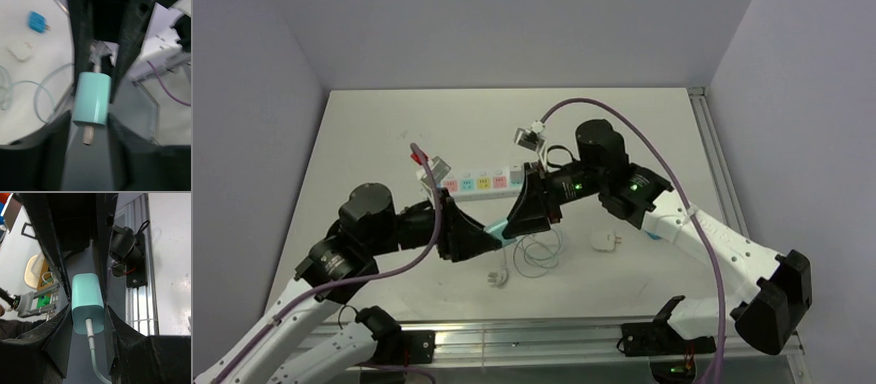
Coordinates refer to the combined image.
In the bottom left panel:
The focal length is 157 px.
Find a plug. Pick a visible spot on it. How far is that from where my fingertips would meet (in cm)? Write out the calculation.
Where the fingertips would meet: pixel (88, 307), depth ~ 14.9 cm
Plug: pixel (88, 302), depth ~ 13.2 cm
Forward = object depth - fingertip depth = 13.2 - 14.9 = -1.7 cm
Right of the fingertips ~ 0.0 cm
Down from the fingertips ~ -0.6 cm
Total distance = sqrt(forward**2 + right**2 + down**2) = sqrt((-1.7)**2 + 0.0**2 + (-0.6)**2) = 1.8 cm
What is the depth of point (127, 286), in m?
0.515
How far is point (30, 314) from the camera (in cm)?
94.5
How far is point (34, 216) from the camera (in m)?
0.119
